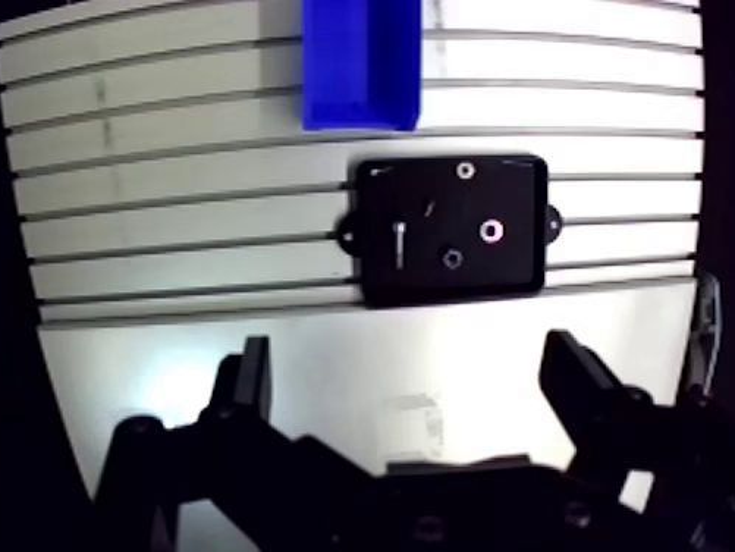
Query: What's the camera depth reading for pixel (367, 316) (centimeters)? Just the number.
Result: 59.6
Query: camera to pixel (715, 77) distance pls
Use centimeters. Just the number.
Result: 144.4
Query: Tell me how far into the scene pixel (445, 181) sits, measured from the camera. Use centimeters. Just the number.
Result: 56.4
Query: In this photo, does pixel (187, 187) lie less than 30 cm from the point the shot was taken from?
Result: no
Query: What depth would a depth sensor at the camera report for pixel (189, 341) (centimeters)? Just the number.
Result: 58.5
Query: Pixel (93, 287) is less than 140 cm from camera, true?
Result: yes
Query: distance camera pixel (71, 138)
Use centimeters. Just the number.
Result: 51.6
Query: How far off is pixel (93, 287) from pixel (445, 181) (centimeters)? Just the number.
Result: 39.5
